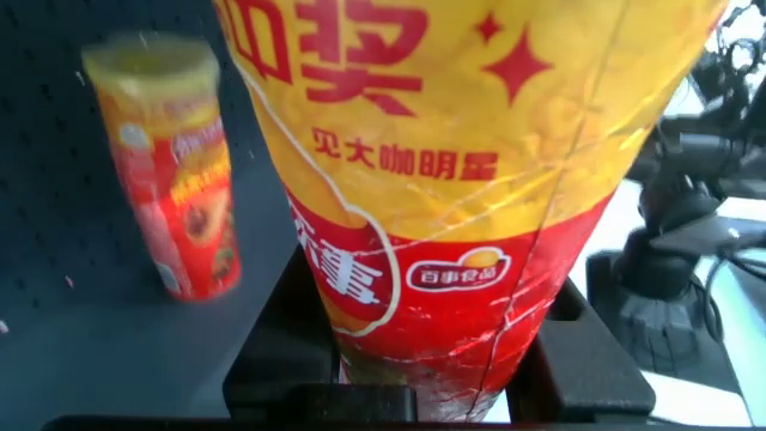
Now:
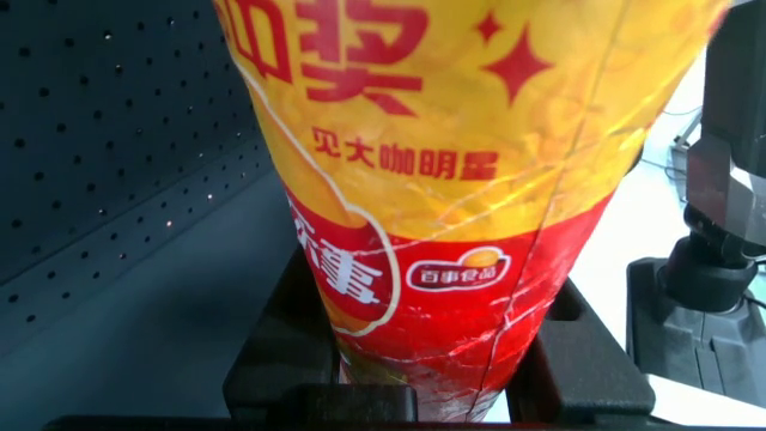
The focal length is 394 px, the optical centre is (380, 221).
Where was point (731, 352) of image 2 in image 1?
[682, 337]
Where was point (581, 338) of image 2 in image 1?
on the gripper
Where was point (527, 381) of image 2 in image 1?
on the gripper
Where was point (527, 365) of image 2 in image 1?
on the gripper
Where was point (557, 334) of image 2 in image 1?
on the gripper
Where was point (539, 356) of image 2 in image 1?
on the gripper
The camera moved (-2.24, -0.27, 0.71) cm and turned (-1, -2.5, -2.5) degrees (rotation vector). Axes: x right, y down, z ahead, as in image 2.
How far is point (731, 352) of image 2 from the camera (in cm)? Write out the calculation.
Match in image 1: (682, 337)
Lens distortion: small
Without the rotation = (682, 337) rotated by (1, 2.5, 2.5) degrees = (703, 347)
Parallax in x = 703 - 731 = -28 px
Pixels from centre = 703 - 380 = 323 px
Depth = (focal length * move right - pixels from centre * move ahead) / parallax = (394 * (-2.24) - 323 * 0.71) / (-28) = (-882.56 - 229.33) / (-28) = -1111.89 / (-28) = 39.7 cm
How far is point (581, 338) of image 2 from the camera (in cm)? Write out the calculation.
Match in image 1: it moves with the camera, so can't triangulate
Depth by eye ~ 7.4 cm
